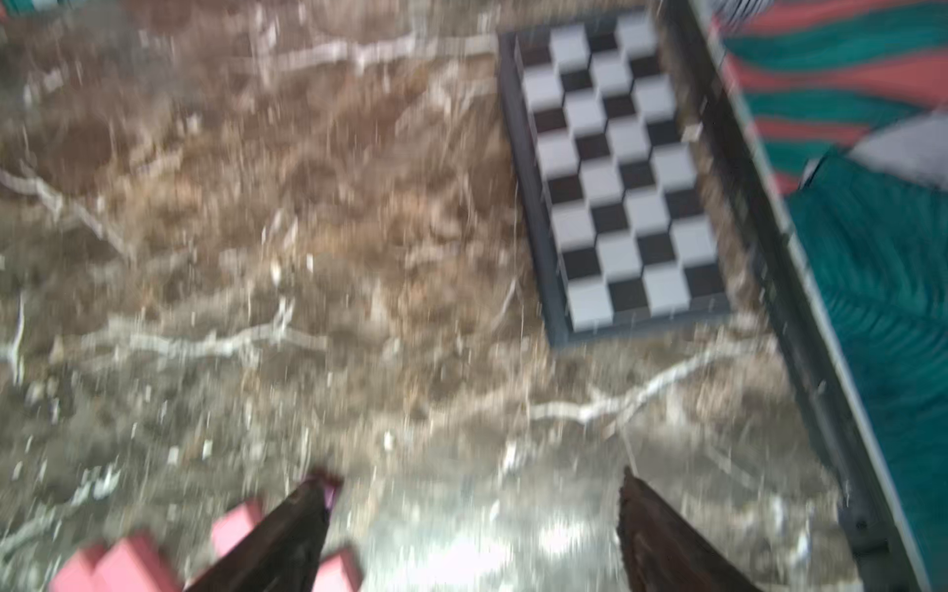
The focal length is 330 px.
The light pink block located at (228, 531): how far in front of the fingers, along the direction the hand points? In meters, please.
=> 0.087 meters
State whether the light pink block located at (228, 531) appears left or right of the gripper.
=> left
